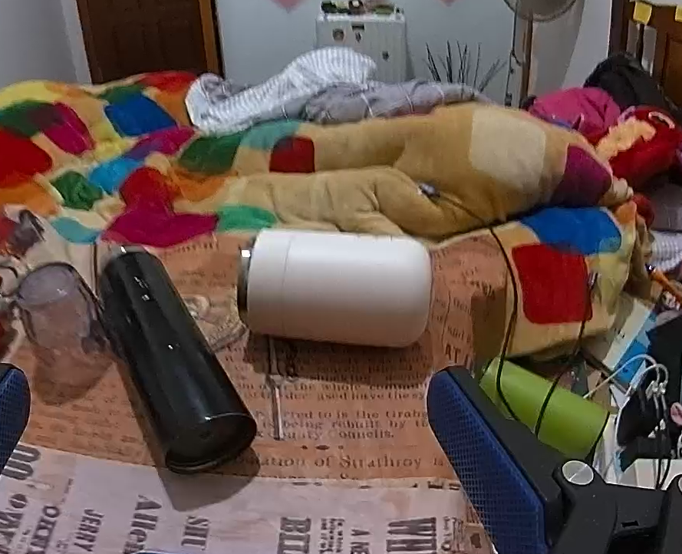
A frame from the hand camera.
In this image, which is closer: the counter at pixel 239,529 or the bed at pixel 316,176?
counter

how much deeper in the frame is pixel 537,5 than pixel 107,241
Give it in centimeters. Number only.
87.3

How much further from the camera does pixel 288,142 appear to be than pixel 584,414? Give it in centimeters. Number only.
34.2

what depth is pixel 264,174 at
Give it in centimeters. Number only.
75.8

Compare the depth of pixel 474,59 and pixel 511,528. Which is farther?
pixel 474,59

What distance separates the bed at pixel 316,176 from pixel 288,142? Give it in centimeters. Number only.
12.5

